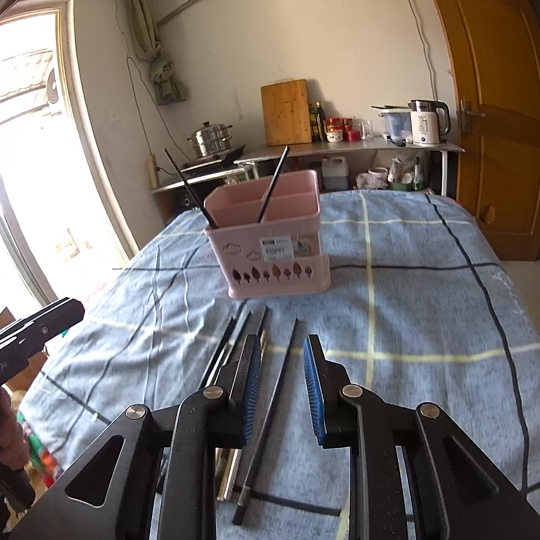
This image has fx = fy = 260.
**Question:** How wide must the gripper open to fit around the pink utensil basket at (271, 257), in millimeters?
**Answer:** Around 137 millimeters across.

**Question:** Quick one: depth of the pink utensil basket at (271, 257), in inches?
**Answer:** 12.7 inches or so.

